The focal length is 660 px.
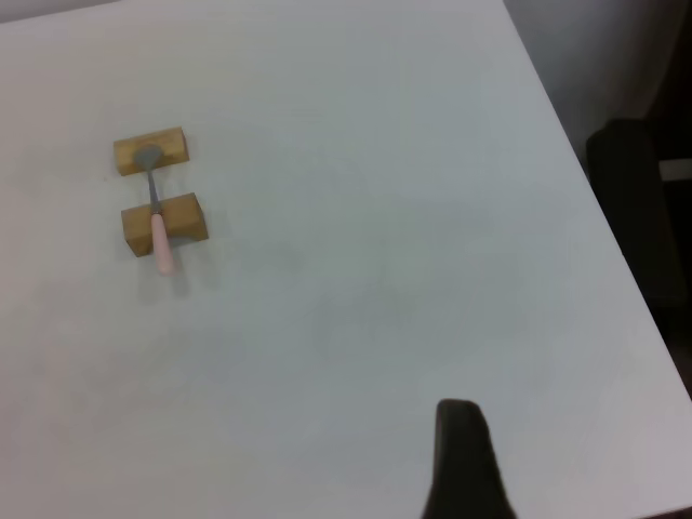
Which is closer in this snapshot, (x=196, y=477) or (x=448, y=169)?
(x=196, y=477)

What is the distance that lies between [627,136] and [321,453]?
56.7 cm

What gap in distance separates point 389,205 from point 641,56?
0.62 metres

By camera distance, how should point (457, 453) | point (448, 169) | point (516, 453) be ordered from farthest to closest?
point (448, 169), point (516, 453), point (457, 453)

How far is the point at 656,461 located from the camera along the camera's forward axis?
1.474 feet

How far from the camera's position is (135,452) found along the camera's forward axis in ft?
1.53

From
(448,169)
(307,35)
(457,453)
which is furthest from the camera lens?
(307,35)

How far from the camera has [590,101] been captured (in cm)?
103.4

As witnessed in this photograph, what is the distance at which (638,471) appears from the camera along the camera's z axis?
0.45 meters

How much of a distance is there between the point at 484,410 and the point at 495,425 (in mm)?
13

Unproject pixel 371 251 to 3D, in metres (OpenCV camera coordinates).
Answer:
(0.026, -0.011, 0.541)

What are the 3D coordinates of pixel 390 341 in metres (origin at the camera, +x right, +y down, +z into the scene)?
(0.039, 0.058, 0.501)

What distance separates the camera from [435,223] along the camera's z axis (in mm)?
552

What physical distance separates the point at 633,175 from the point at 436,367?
42.2 cm

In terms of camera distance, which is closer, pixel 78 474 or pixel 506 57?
pixel 78 474

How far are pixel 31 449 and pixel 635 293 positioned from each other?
0.46m

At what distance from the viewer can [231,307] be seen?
20.51 inches

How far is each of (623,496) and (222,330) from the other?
0.31 m

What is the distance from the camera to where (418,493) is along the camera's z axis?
0.45 meters

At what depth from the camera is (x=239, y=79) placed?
643 mm

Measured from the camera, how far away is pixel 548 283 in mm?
519

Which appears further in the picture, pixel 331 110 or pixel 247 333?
pixel 331 110

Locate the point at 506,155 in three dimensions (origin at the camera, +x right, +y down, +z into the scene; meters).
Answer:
(0.147, -0.097, 0.584)
